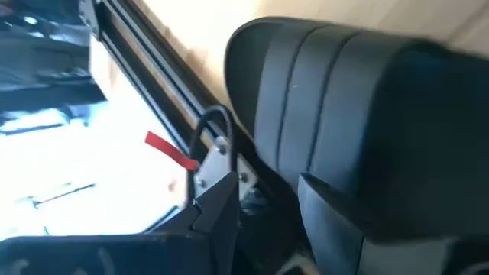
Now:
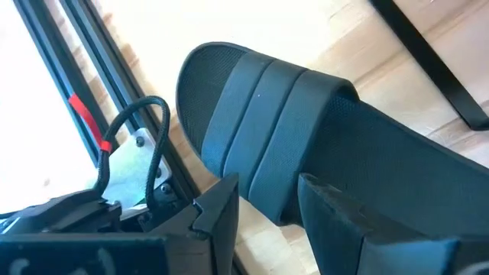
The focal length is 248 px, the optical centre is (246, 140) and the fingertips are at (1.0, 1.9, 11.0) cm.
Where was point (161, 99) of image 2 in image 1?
[223, 107]
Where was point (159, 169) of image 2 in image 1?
[243, 175]
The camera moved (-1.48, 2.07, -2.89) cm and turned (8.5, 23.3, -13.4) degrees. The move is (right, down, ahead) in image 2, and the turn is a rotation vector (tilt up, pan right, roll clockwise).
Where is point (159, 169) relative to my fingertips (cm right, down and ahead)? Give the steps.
Same point in image 1: (243, 175)
Lens distortion: small
Corrected for the turn = (243, 175) rotated by (-8.5, -23.3, 13.4) degrees = (120, 205)
Disparity in x = 120 - 159 = -39 px
Pixels from centre = 120 - 246 = -126 px
Depth = (focal length * move right - pixels from centre * move ahead) / disparity = (248 * (-1.48) - (-126) * (-2.89)) / (-39) = (-367.04 - 364.14) / (-39) = -731.18 / (-39) = 18.7 cm
Right of the camera = (x - centre x) * depth / focal length = (159 - 246) * 18.7 / 248 = -6.6 cm
Down from the camera = (y - centre y) * depth / focal length = (169 - 140) * 18.7 / 248 = 2.2 cm
From the fingertips = (right, down, depth) - fingertips = (-6.6, 2.2, 18.7) - (1.0, 1.9, 11.0) = (-7.6, 0.3, 7.7) cm
Between the fingers? no
